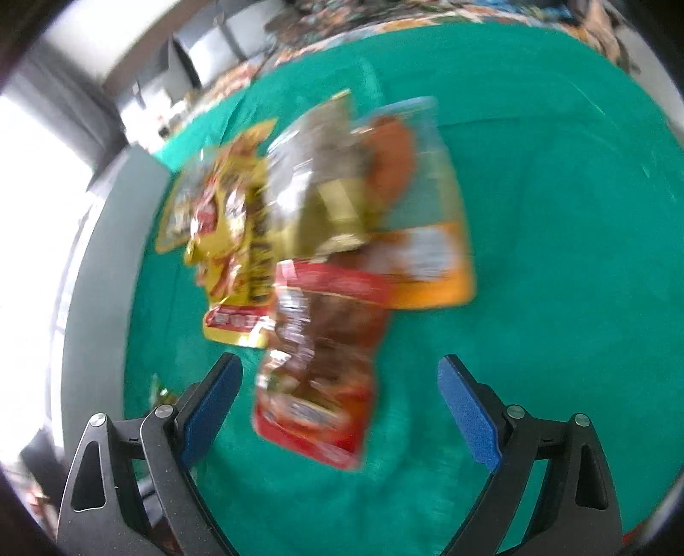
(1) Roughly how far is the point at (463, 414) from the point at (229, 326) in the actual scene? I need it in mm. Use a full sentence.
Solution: A straight line from the point at (463, 414) to the point at (229, 326) would be 161 mm long.
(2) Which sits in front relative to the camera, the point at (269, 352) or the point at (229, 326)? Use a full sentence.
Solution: Between the point at (269, 352) and the point at (229, 326), the lens is nearest to the point at (269, 352).
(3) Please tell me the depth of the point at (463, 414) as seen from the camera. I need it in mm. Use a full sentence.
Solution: Relative to the camera, the point at (463, 414) sits at a depth of 78 mm.
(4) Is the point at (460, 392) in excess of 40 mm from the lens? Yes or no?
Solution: Yes
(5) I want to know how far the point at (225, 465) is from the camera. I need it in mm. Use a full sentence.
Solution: Measured from the camera, the point at (225, 465) is 152 mm away.
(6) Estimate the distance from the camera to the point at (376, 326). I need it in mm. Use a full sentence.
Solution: In camera coordinates, the point at (376, 326) has a depth of 140 mm.
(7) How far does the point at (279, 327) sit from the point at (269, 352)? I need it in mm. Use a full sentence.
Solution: The direct distance between the point at (269, 352) and the point at (279, 327) works out to 18 mm.
